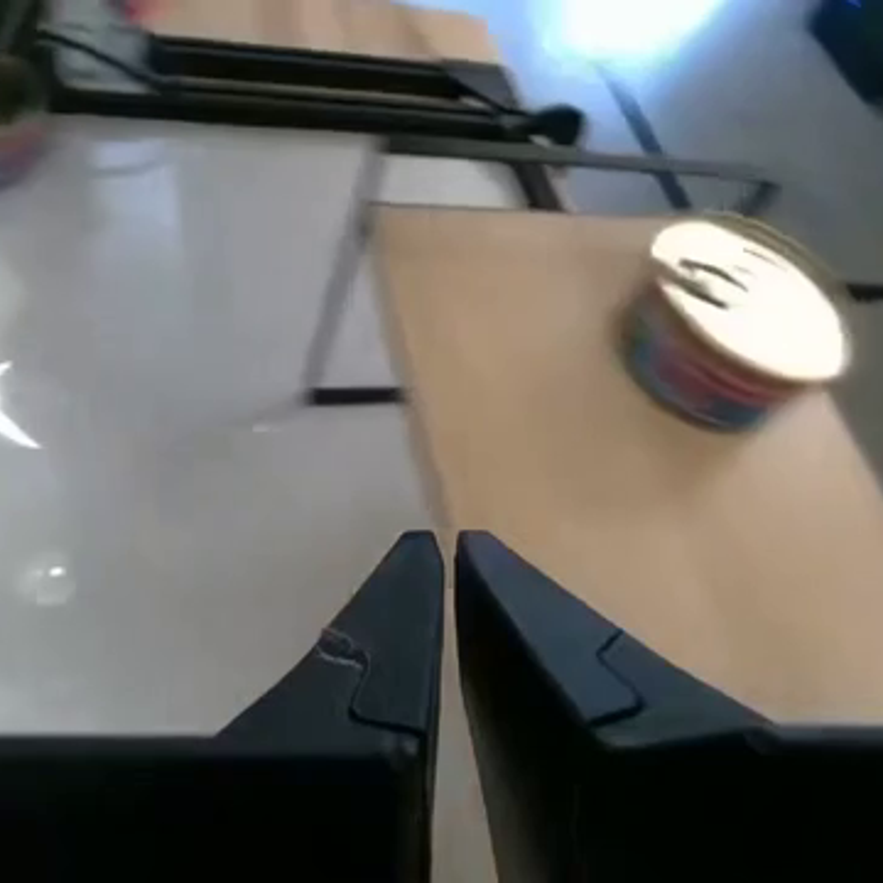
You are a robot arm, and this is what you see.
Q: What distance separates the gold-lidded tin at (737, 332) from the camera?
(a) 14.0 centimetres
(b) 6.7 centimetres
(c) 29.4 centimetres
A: (c)
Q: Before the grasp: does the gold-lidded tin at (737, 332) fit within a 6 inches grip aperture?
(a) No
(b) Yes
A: (b)
